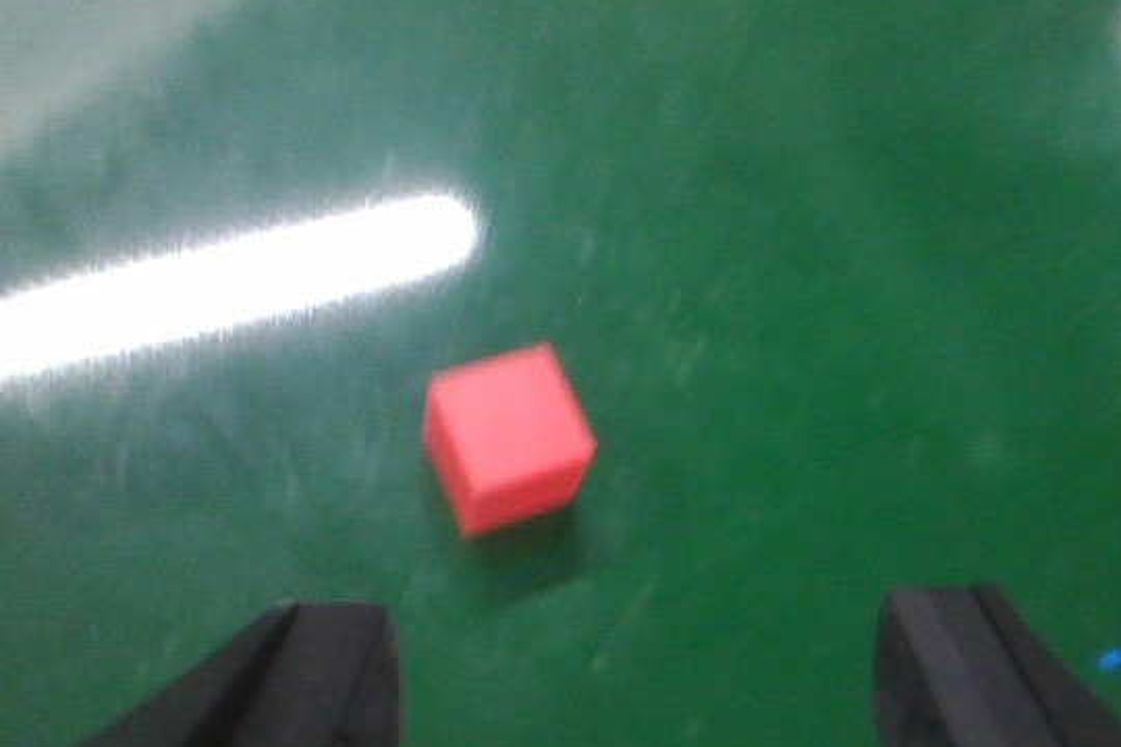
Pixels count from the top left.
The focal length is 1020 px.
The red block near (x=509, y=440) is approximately 1.8 inches in width.
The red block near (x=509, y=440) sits 10.8 inches from the camera.
